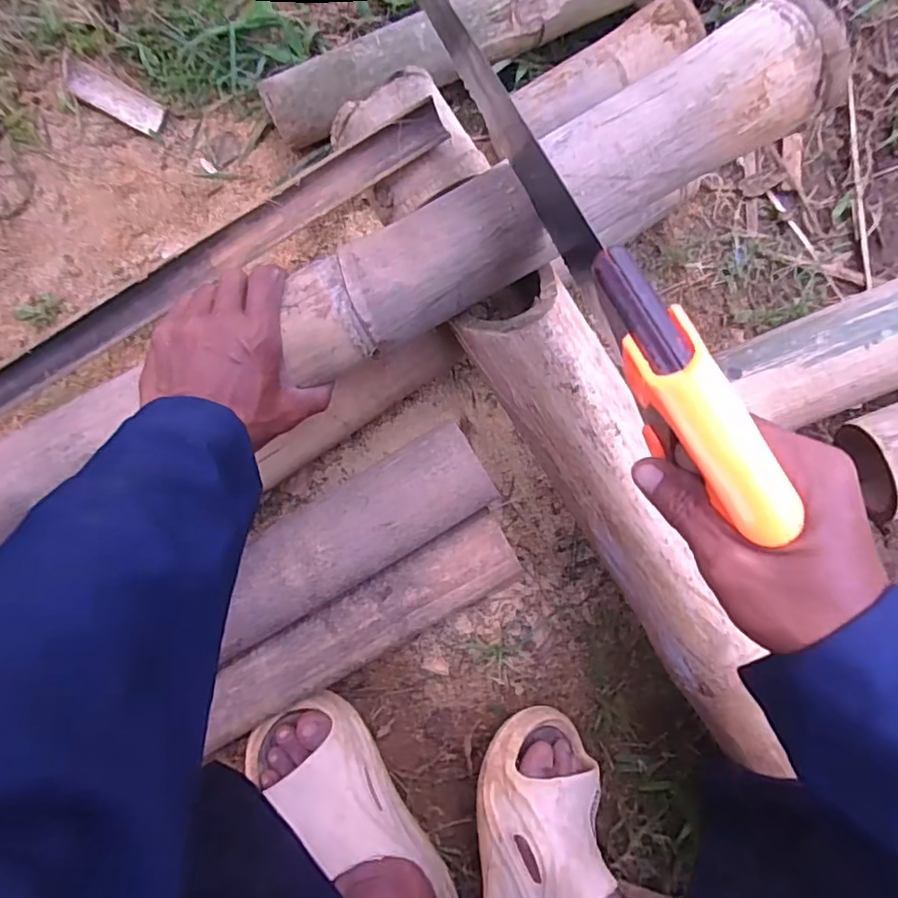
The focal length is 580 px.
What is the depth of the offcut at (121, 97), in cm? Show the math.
Edges: (66, 72), (162, 124)
Actual size ≈ 11.1 cm
Size in the image = √((162 - 66)² + (124 - 72)²) = 109 px
Depth = focal length · actual size / size in the image = 580 · 11.1 / 109 = 59.1 cm
